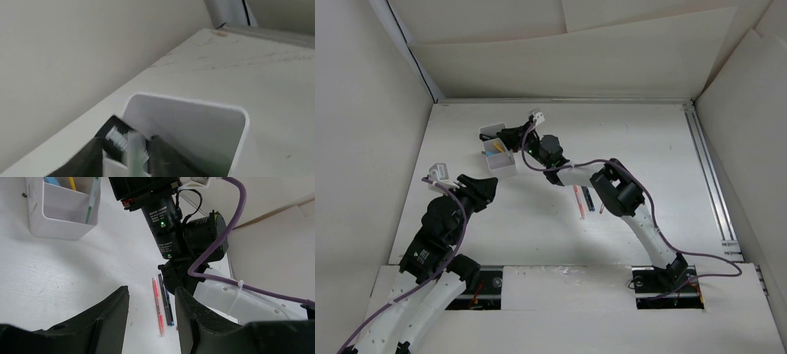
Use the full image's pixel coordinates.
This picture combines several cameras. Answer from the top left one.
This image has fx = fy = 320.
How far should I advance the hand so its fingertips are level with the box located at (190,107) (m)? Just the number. 0.047
